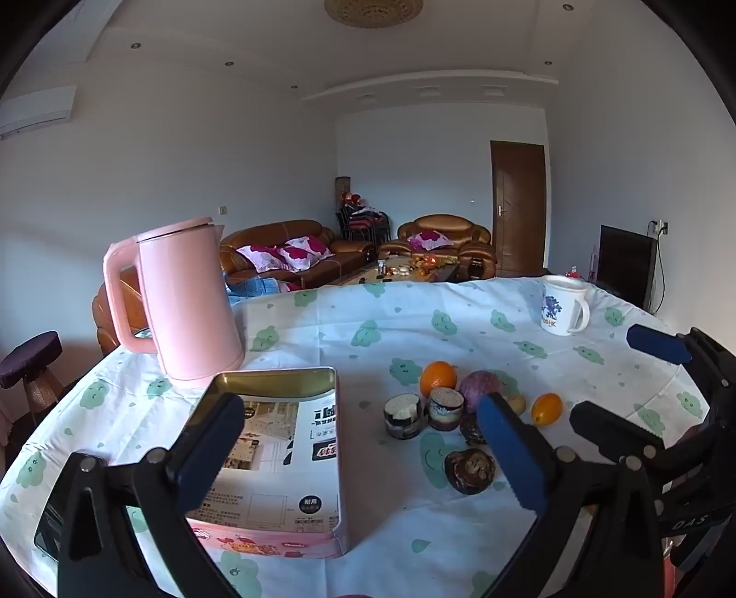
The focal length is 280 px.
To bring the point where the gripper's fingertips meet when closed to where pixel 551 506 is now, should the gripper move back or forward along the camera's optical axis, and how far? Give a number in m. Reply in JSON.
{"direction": "back", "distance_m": 0.086}

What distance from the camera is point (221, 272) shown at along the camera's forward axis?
1.226 feet

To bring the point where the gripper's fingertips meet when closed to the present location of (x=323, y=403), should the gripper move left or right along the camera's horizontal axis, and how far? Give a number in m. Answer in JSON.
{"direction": "left", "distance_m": 0.043}

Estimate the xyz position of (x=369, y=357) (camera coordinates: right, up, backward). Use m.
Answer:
(0.014, -0.063, -0.417)

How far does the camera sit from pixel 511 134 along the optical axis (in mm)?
3193

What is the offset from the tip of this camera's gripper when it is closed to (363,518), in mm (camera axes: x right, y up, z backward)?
(3, -124, -48)

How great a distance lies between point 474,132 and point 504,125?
52.4 centimetres

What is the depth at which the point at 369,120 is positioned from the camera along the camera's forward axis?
154.65 inches

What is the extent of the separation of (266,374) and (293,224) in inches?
131.25

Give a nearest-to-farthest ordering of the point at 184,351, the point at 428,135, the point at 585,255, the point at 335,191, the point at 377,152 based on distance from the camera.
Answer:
the point at 184,351 < the point at 585,255 < the point at 428,135 < the point at 377,152 < the point at 335,191

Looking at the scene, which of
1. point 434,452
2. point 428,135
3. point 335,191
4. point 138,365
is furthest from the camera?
point 335,191

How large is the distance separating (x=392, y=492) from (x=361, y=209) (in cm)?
436.8

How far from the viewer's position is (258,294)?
1.571 meters

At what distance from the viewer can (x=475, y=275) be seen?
3.136 metres

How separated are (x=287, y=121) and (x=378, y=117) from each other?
161.3 centimetres

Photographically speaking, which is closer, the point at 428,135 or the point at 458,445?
the point at 458,445

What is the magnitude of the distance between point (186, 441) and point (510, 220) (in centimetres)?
460.0

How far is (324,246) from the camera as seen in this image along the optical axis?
3.321 m

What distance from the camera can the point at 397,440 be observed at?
259mm

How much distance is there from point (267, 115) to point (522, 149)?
3693 millimetres

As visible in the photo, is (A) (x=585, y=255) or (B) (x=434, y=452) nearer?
(B) (x=434, y=452)

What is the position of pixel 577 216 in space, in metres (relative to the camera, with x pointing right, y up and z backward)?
(2.674, 1.209, -2.537)

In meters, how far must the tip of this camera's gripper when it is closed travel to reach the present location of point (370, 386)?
0.225

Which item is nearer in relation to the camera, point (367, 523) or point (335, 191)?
point (367, 523)

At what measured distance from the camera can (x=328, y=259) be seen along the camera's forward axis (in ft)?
10.135

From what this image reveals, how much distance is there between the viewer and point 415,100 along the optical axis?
134.21 inches

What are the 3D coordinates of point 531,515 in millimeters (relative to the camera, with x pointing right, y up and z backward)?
(138, -162, -151)
